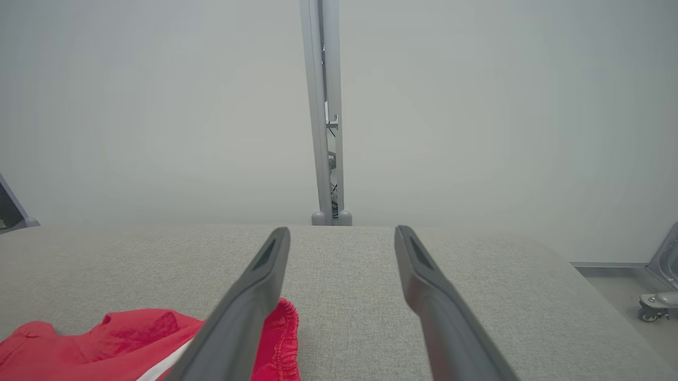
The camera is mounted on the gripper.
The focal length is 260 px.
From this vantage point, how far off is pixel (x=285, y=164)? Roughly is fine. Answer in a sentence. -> The camera sees pixel (x=285, y=164) at a depth of 69 cm.
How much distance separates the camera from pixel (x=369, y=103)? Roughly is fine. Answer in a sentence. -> From the viewpoint of this photo, pixel (x=369, y=103) is 61 cm away.
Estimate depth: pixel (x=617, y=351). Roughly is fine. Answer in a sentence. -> From where the picture was taken, pixel (x=617, y=351) is about 24 cm away.
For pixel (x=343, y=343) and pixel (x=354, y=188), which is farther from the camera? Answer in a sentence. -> Looking at pixel (x=343, y=343) and pixel (x=354, y=188), the one further back is pixel (x=354, y=188).
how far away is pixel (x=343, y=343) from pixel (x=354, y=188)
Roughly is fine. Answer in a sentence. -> The Euclidean distance from pixel (x=354, y=188) to pixel (x=343, y=343) measures 51 cm.
